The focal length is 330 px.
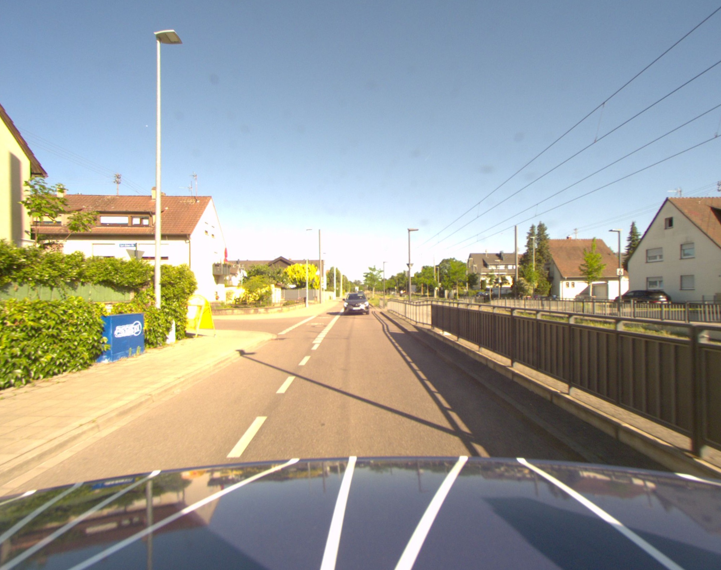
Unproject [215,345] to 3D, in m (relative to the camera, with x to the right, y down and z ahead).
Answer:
(-4.46, 1.88, 9.91)

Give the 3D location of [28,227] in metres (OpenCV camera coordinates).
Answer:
(-11.28, -1.93, 10.89)

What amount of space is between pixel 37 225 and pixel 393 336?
1223cm

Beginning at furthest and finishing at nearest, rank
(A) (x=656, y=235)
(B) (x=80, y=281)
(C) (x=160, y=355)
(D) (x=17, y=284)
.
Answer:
(A) (x=656, y=235)
(C) (x=160, y=355)
(B) (x=80, y=281)
(D) (x=17, y=284)

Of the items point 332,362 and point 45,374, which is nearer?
point 45,374

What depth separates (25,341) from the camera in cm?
509

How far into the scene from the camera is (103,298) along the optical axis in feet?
23.6

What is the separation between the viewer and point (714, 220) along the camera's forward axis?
92.2 ft

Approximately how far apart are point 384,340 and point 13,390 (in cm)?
843

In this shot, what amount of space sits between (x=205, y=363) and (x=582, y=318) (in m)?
17.0

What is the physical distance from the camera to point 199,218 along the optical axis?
29.1 metres

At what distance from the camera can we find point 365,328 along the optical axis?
14.3m

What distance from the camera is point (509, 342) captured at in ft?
17.8

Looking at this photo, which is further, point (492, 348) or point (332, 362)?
point (332, 362)

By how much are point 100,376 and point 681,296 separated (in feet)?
132

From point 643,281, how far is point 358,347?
36.3 metres

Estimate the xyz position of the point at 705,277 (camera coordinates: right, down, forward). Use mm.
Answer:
(27850, -573, 27135)

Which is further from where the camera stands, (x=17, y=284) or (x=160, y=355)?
(x=160, y=355)

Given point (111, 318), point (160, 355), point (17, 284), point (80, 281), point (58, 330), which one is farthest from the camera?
point (160, 355)

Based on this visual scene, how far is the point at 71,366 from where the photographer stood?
5.97 m

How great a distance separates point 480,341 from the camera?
21.7 ft

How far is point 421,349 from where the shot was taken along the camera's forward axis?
8.76 m

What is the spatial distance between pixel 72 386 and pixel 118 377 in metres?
0.69
